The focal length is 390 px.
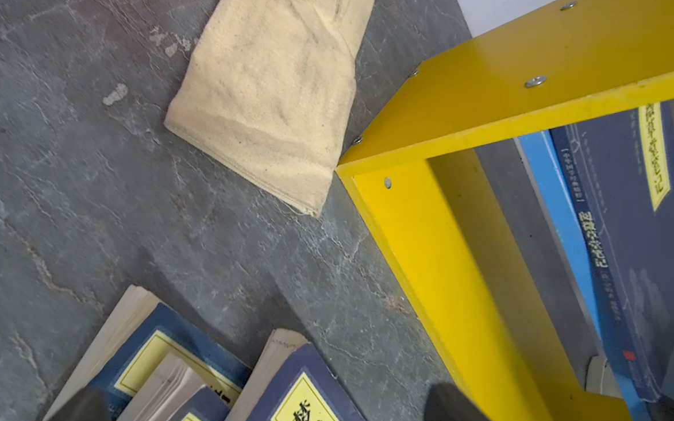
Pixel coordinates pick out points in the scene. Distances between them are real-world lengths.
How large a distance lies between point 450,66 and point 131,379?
0.350 meters

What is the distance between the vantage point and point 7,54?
158 millimetres

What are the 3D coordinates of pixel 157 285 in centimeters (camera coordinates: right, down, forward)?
(-10.2, 4.0, 20.6)

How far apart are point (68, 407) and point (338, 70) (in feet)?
0.978

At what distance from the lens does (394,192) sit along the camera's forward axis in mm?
363

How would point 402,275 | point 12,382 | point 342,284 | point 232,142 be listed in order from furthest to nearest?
point 402,275 → point 342,284 → point 232,142 → point 12,382

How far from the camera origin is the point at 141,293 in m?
0.179

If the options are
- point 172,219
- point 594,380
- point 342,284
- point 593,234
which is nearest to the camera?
point 172,219

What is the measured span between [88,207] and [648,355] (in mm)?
357

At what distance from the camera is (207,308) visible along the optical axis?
0.228 m

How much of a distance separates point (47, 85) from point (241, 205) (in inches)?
5.12

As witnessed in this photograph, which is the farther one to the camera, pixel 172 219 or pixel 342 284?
pixel 342 284

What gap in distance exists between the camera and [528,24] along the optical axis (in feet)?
1.168

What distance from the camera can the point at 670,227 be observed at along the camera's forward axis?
0.349m

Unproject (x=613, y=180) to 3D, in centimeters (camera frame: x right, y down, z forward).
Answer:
(15.8, -1.8, 26.7)

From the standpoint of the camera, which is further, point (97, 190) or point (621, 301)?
point (621, 301)

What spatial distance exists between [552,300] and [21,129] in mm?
651

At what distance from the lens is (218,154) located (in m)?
0.235

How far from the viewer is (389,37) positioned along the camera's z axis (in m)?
0.410

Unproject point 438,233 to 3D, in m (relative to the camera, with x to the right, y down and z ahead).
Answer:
(0.094, 0.020, 0.411)

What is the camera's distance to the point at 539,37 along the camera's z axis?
12.55 inches

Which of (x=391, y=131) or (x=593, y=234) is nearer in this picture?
(x=593, y=234)

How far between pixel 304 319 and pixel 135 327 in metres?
0.139
